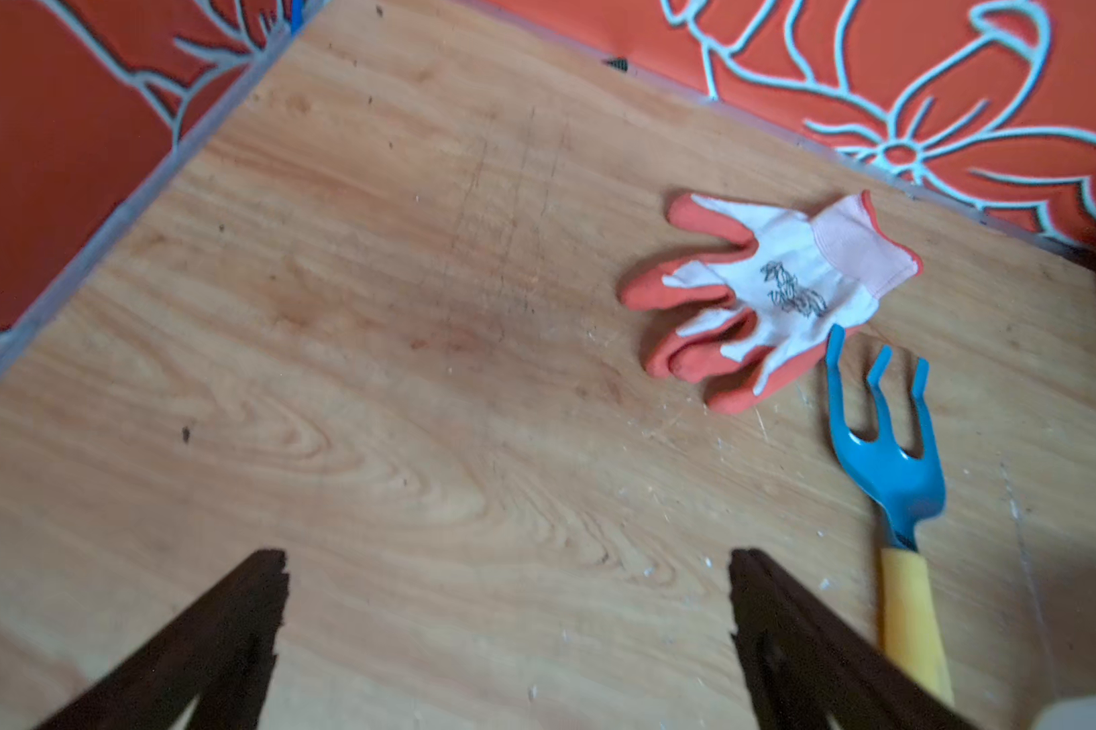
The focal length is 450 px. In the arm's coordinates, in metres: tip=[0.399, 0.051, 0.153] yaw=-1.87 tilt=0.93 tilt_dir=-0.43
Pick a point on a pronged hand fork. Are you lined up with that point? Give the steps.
Pronged hand fork: at (899, 480)
Spot straight below the gripper: (456, 557)
Offset right in the image ≈ 0.246 m
Offset up in the image ≈ 0.034 m
Image right, in the arm's axes = (cos(yaw), sin(yaw)) = (cos(-1.87), sin(-1.87)) = (-0.295, -0.956)
Image up, in the arm's axes = (-sin(yaw), cos(yaw)) = (0.956, -0.295)
Move = offset right * image right + offset up * image up = 0.246 * (-0.295, -0.956) + 0.034 * (0.956, -0.295) = (-0.040, -0.245) m
Goal = tip + move = (0.399, 0.051) + (-0.040, -0.245) = (0.359, -0.194) m
Length of the move = sqrt((-0.040)^2 + (-0.245)^2) = 0.248 m
Lined up (within 0.02 m)? 0.248 >= 0.02, so no
